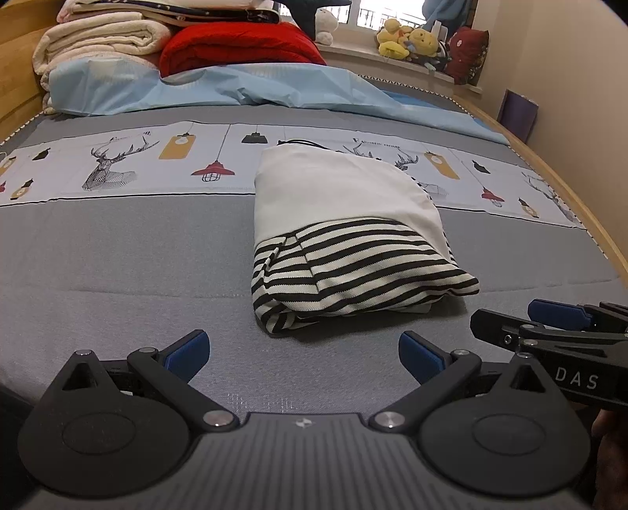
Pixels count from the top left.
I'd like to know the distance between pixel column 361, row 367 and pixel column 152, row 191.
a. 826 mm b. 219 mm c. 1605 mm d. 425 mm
d. 425 mm
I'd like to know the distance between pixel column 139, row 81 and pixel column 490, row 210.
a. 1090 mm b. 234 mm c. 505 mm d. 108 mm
a. 1090 mm
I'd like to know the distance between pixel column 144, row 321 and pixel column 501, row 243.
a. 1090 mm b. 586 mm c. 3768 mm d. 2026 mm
b. 586 mm
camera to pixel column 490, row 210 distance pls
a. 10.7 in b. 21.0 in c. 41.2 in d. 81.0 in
b. 21.0 in
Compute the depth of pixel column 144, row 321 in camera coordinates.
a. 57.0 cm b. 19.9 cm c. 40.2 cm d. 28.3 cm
d. 28.3 cm
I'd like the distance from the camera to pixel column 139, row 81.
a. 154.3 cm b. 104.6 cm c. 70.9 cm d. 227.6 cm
c. 70.9 cm
